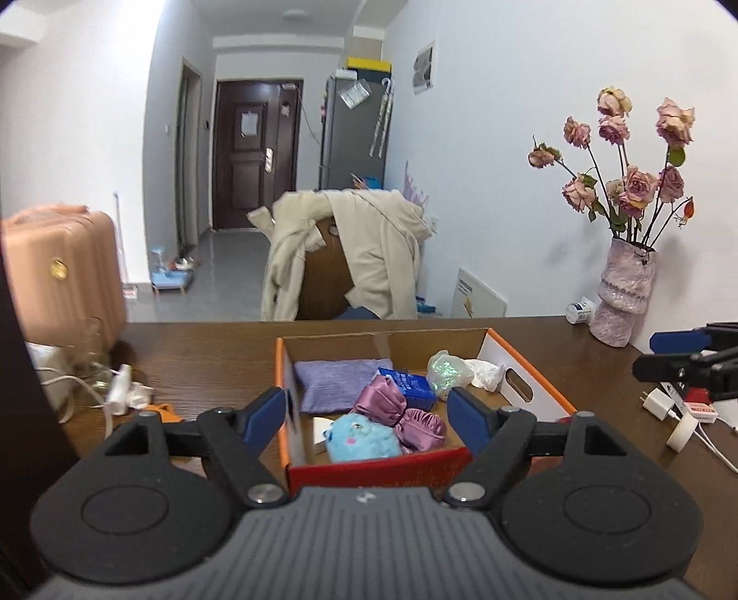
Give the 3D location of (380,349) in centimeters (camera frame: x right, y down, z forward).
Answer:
(1.9, 6.0, 49.4)

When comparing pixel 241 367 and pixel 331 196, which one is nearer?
pixel 241 367

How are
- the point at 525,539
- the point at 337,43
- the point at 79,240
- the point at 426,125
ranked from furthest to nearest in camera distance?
the point at 337,43 > the point at 426,125 > the point at 79,240 > the point at 525,539

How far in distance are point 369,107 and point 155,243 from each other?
216.2cm

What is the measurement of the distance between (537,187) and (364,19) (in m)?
2.94

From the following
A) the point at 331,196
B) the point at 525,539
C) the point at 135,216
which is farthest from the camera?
the point at 135,216

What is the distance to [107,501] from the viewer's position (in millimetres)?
44

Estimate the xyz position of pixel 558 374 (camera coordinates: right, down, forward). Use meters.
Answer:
(0.345, 0.120, 0.547)

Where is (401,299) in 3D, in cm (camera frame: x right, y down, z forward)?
(11.6, -2.9, 116.3)

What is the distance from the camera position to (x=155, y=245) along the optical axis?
8.206 ft

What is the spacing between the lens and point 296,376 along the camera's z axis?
1.509ft

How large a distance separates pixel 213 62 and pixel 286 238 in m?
4.05

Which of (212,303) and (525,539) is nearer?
(525,539)

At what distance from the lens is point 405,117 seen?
232.3cm

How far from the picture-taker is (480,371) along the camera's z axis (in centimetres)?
49.4

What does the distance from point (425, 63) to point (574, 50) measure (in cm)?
139.9

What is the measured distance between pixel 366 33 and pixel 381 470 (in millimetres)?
3892

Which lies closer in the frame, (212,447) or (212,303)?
(212,447)

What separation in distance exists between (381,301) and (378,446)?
84.0cm

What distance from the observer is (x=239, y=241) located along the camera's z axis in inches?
156.28

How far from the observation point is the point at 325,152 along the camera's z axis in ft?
9.10

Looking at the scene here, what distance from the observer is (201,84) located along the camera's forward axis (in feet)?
10.00

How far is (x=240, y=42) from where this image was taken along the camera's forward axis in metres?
3.14
